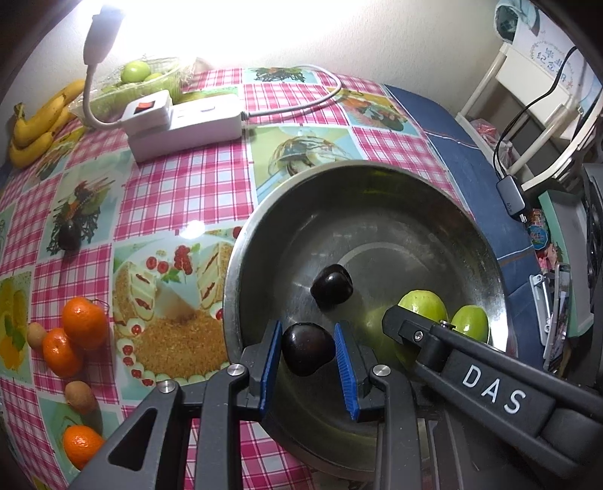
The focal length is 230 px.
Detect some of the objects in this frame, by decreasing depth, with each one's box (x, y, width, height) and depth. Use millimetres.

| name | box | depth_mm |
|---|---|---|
| stainless steel bowl | [224, 161, 288, 319] | 186 |
| white power strip | [121, 90, 122, 73] | 145 |

